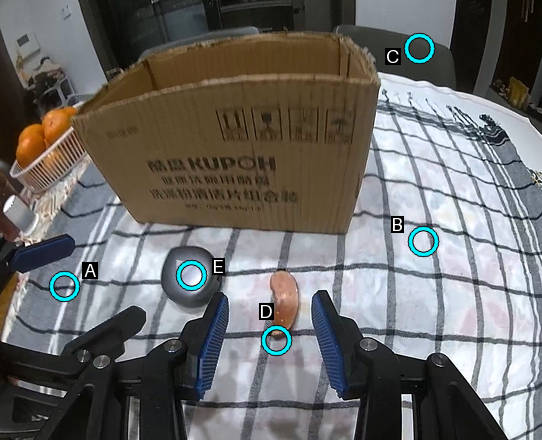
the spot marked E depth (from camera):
18.9 centimeters
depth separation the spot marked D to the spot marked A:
4.0 centimeters
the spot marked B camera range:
21.4 centimeters
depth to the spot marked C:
45.3 centimeters
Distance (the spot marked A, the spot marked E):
19.5 centimeters
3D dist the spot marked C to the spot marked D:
73.5 centimeters
